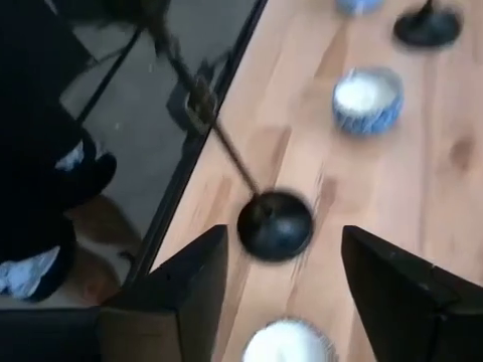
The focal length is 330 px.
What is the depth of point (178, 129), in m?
0.35
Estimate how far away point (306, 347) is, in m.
0.21
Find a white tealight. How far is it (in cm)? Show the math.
Position in the image: (286, 342)
Edges: (251, 340), (326, 340)
Size in the image = 326 − 251 = 75 px
Real size ≈ 4.9 cm
Distance = focal length × real size / size in the image = 330 × 4.9 / 75 = 21.6 cm
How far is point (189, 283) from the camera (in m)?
0.07
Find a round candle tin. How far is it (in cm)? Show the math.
Position in the image: (368, 91)
Edges: (332, 101), (403, 101)
Size in the image = 403 − 332 = 71 px
Real size ≈ 6.1 cm
Distance = focal length × real size / size in the image = 330 × 6.1 / 71 = 28.4 cm
